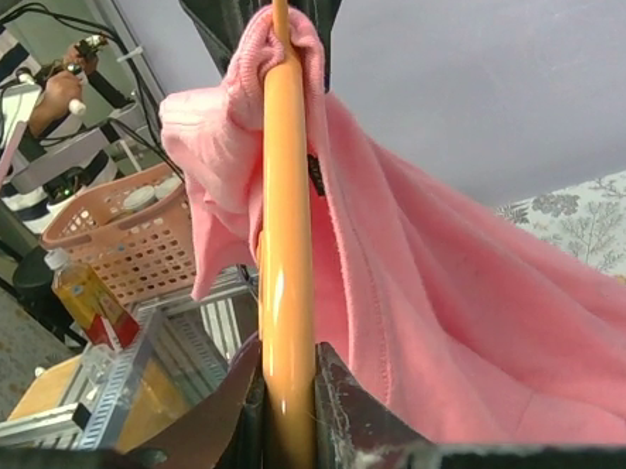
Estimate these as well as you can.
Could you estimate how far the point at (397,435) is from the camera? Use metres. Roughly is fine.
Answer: 0.08 metres.
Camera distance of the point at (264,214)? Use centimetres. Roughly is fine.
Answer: 14 centimetres.
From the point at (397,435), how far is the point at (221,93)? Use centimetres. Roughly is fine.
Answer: 12 centimetres.
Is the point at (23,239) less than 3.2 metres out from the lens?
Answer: Yes.
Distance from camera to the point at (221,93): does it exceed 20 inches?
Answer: No.
